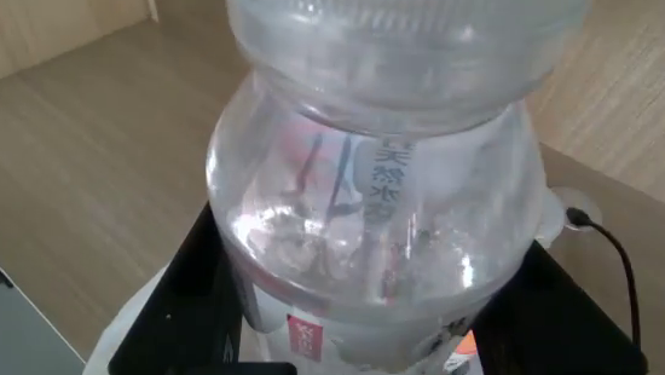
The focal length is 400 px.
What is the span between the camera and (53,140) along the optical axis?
0.37m

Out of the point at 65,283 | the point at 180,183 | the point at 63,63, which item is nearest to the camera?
the point at 65,283

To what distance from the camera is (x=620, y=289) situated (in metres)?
0.35

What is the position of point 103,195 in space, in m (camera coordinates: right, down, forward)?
(-0.205, 0.007, 0.339)

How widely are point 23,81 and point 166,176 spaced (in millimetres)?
229

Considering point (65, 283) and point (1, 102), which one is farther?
point (1, 102)

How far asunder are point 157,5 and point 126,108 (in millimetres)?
177

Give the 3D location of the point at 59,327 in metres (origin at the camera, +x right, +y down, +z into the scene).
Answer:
(-0.193, 0.099, 0.264)

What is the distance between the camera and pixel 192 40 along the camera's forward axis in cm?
50.4

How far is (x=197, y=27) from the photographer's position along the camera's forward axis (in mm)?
524

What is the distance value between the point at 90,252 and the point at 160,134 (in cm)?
14.0

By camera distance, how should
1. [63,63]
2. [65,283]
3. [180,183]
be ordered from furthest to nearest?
[63,63] > [180,183] > [65,283]

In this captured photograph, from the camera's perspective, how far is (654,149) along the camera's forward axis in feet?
1.30

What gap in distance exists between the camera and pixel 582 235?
387mm

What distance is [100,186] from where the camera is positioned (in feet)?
1.13

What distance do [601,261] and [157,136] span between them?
44.0cm

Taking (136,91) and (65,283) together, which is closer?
(65,283)

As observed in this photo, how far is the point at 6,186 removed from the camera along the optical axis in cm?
33.2

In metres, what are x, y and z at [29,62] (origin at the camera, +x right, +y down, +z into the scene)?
(-0.349, -0.144, 0.430)

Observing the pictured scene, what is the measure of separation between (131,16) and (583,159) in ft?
1.87

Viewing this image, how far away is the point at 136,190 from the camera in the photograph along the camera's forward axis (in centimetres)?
34.6

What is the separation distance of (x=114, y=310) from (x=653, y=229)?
1.613 ft
